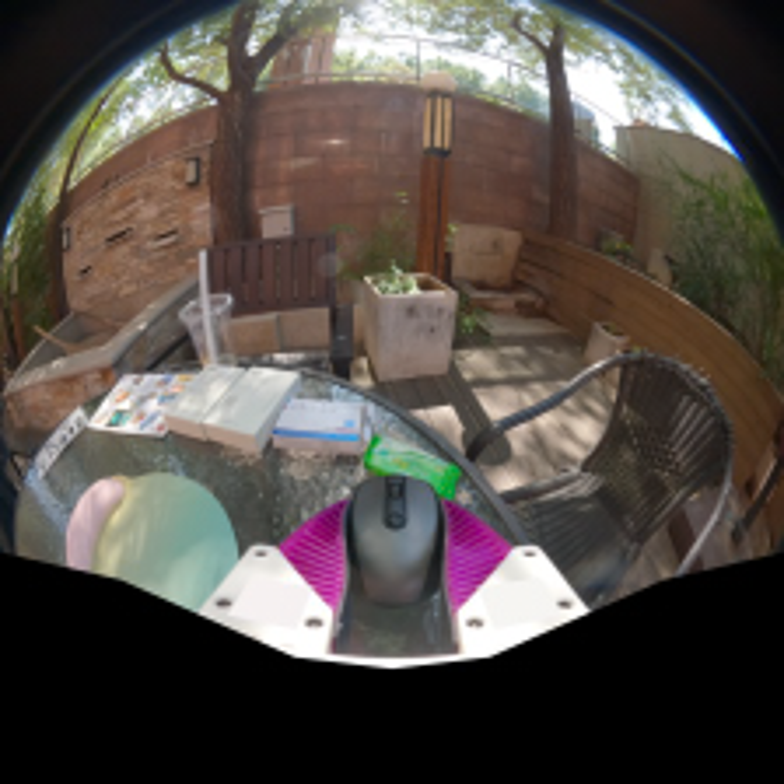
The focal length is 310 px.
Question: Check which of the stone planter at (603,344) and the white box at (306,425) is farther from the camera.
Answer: stone planter

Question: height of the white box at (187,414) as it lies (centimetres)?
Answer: 3.1

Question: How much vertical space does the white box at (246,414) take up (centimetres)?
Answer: 2.8

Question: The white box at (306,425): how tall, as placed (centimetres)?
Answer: 1.8

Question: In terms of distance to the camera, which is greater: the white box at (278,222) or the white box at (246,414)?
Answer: white box at (278,222)

